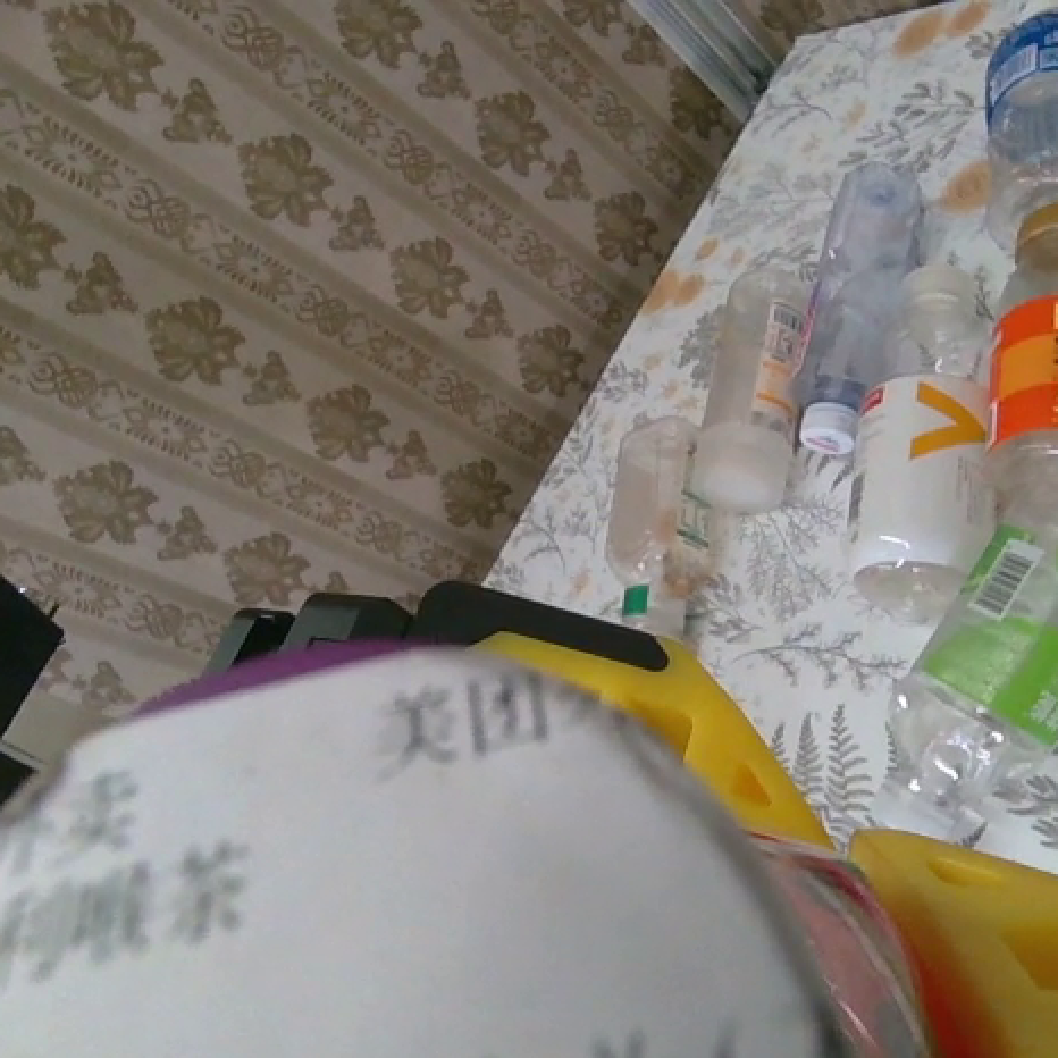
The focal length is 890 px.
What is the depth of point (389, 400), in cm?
75.7
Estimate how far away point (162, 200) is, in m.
0.633
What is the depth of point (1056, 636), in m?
0.344
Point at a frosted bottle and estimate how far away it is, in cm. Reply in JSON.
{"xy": [920, 516], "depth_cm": 39.7}
